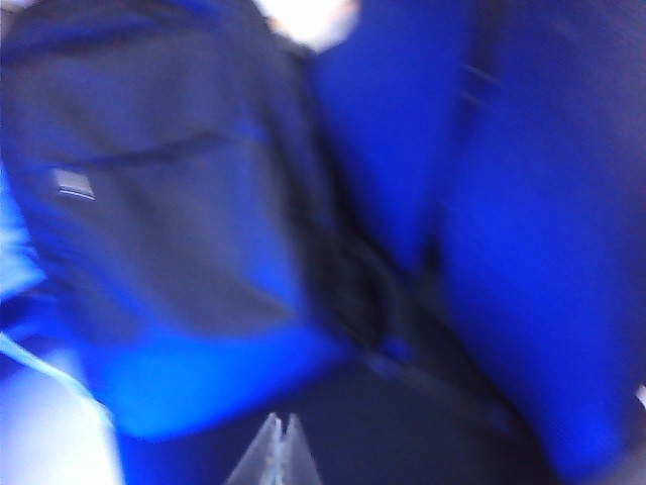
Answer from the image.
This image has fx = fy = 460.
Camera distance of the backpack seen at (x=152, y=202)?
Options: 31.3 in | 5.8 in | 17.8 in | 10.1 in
17.8 in

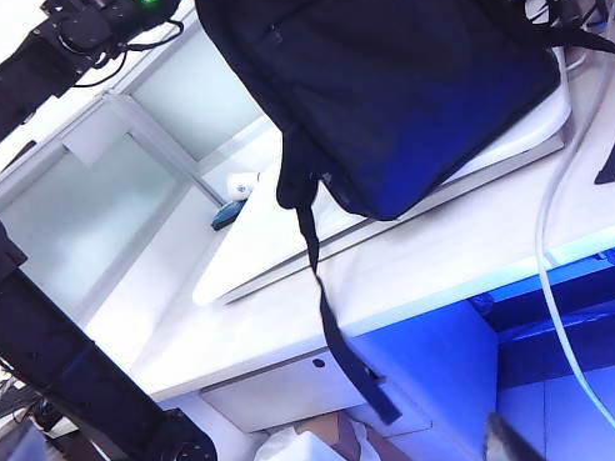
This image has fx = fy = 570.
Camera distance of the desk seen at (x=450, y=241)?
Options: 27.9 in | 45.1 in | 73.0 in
27.9 in

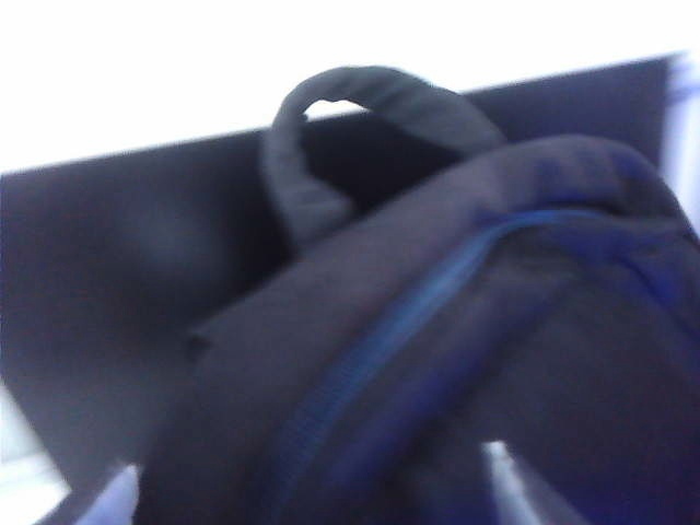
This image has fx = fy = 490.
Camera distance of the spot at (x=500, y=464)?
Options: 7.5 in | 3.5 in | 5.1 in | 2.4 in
3.5 in

